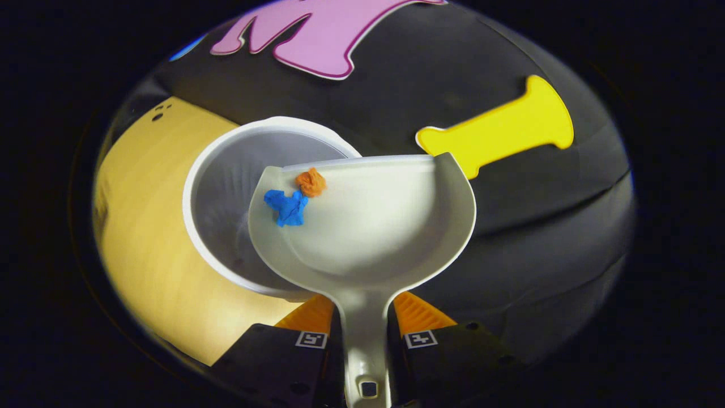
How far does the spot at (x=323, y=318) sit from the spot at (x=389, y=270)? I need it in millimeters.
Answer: around 71 mm
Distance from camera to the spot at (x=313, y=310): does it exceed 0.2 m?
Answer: no
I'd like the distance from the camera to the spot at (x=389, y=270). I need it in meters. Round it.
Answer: around 0.14 m
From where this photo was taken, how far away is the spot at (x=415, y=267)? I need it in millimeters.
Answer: around 140 mm
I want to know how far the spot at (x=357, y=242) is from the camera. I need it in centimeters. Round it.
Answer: around 15 cm
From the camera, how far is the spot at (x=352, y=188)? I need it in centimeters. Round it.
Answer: around 17 cm
